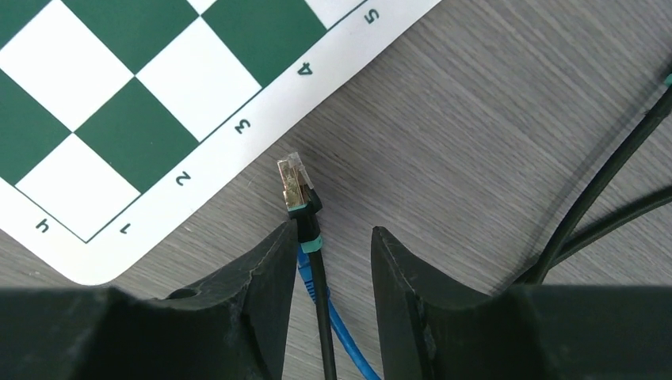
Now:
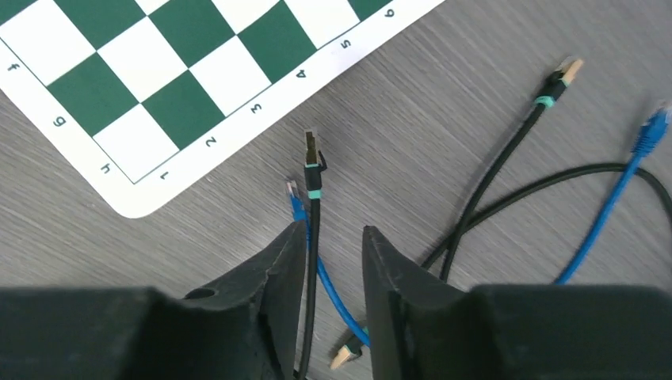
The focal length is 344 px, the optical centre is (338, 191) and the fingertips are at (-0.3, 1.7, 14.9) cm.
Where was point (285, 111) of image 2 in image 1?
[286, 126]
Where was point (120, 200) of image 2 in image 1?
[70, 265]
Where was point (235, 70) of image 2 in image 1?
[206, 71]
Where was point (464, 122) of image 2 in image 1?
[550, 120]
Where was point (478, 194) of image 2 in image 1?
[569, 218]
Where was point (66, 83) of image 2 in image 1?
out of view
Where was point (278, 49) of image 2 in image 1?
[267, 33]
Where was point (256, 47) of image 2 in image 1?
[232, 32]
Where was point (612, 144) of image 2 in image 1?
out of view
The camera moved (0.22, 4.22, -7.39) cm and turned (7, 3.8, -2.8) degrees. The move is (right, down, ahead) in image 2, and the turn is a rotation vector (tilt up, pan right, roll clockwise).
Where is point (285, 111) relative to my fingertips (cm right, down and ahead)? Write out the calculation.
Same point in image 1: (286, 126)
Lens distortion: small
Without the rotation = (286, 126) rotated by (-7, -3.8, 2.8) degrees = (266, 165)
Parallax in y = 165 − 111 = 54 px
Pixels from centre = 165 − 191 = -26 px
Depth = (focal length × move down − pixels from centre × move ahead) ÷ parallax = (344 × 4.22 − (-26) × (-7.39)) ÷ 54 = (1451.68 − 192.14) ÷ 54 = 1259.54 ÷ 54 = 23.3 cm
Right of the camera = (x − centre x) × depth ÷ focal length = (285 − 338) × 23.3 ÷ 344 = -3.6 cm
Down from the camera = (y − centre y) × depth ÷ focal length = (111 − 191) × 23.3 ÷ 344 = -5.4 cm
From the fingertips = (right, down, depth) − fingertips = (-3.6, -5.4, 23.3) − (-0.3, 1.7, 14.9) = (-3.3, -7.1, 8.4) cm
Between the fingers? no
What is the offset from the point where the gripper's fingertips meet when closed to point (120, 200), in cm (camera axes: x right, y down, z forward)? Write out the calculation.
Same point in image 1: (70, 265)
Lens distortion: small
Without the rotation = (70, 265) rotated by (-7, -3.8, 2.8) degrees = (16, 301)
Parallax in x = 16 − 120 = -104 px
Pixels from centre = 16 − 338 = -322 px
Depth = (focal length × move right − pixels from centre × move ahead) ÷ parallax = (344 × 0.22 − (-322) × (-7.39)) ÷ (-104) = (75.68 − 2379.58) ÷ (-104) = -2303.9 ÷ (-104) = 22.2 cm
Right of the camera ≈ -14.3 cm
Down from the camera ≈ 0.6 cm
From the fingertips = (right, down, depth) − fingertips = (-14.3, 0.6, 22.2) − (-0.3, 1.7, 14.9) = (-14.0, -1.1, 7.3) cm
Between the fingers? no
